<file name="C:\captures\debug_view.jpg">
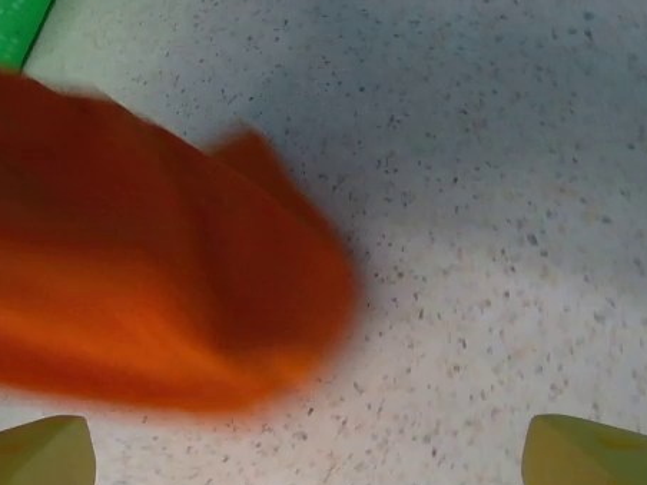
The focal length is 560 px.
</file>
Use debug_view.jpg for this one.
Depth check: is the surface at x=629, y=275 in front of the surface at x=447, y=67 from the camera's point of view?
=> yes
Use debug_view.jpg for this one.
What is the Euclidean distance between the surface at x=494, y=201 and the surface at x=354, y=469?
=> 13.2 cm
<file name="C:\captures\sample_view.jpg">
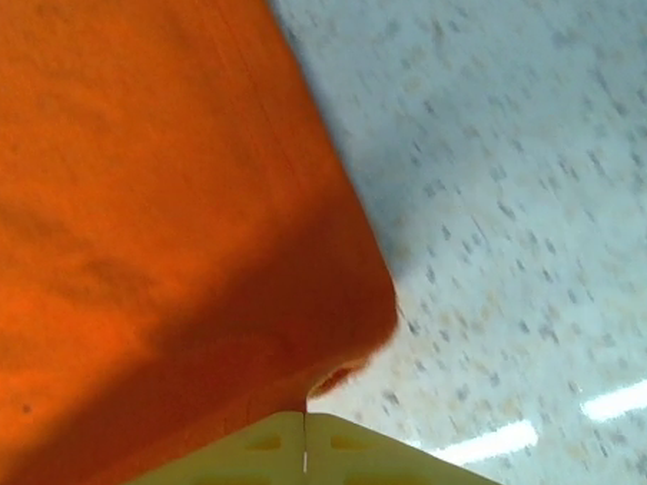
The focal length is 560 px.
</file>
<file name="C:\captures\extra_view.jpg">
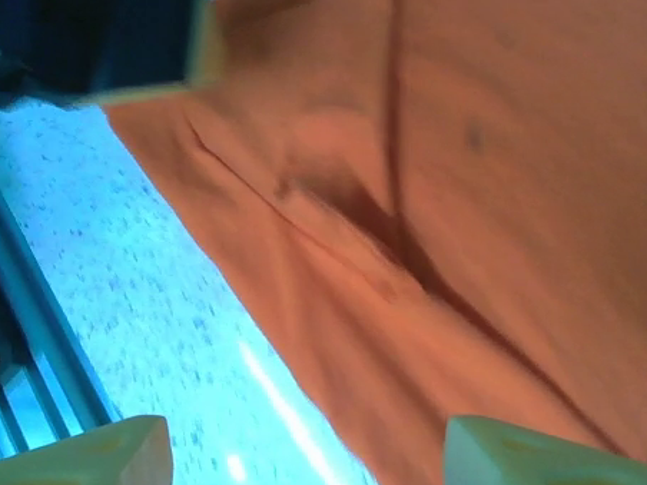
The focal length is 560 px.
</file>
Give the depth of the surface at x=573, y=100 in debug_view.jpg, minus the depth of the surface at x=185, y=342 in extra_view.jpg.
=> -4.6 cm
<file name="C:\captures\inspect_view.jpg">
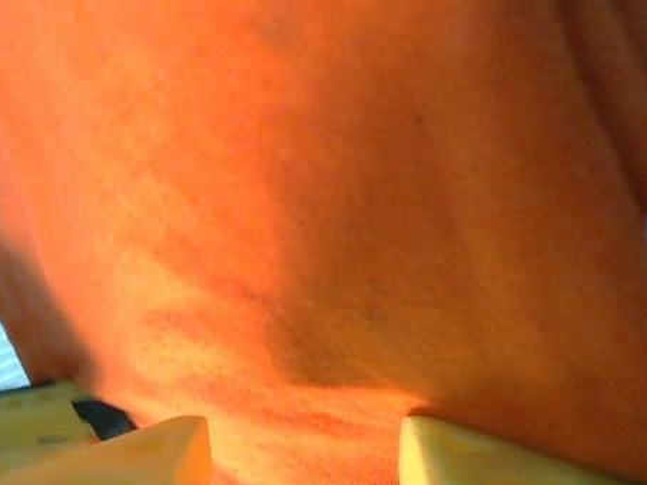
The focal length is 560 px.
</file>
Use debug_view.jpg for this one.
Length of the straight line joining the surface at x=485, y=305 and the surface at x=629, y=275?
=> 5.4 cm
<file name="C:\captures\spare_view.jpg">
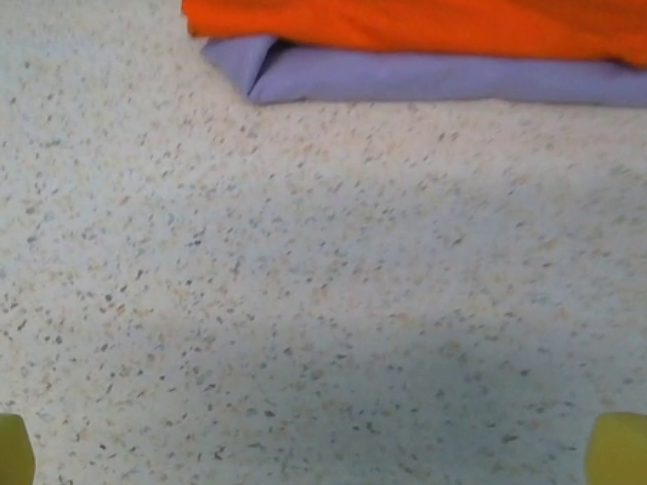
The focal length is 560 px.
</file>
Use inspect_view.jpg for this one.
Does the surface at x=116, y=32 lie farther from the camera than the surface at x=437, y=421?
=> yes
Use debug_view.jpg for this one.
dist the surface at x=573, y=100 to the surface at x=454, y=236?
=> 7.7 cm
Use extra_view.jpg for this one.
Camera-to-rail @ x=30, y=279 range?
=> 34.1 cm
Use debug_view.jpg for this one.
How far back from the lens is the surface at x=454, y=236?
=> 25.2 cm
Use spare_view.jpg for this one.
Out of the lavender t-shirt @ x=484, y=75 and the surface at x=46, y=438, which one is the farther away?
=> the lavender t-shirt @ x=484, y=75
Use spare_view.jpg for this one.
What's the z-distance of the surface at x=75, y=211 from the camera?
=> 25.1 cm
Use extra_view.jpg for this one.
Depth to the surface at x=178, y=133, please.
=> 31.4 cm
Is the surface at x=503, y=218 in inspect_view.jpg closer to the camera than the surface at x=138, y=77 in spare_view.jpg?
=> yes
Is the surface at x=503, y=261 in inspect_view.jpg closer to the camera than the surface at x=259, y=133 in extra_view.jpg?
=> yes
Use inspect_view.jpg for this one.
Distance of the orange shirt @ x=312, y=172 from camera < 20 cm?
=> yes
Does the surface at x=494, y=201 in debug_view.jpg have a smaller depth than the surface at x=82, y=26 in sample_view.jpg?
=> no
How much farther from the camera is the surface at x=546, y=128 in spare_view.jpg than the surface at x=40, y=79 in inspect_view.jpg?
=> 13.2 cm
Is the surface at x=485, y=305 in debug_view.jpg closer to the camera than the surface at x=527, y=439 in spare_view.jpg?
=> no
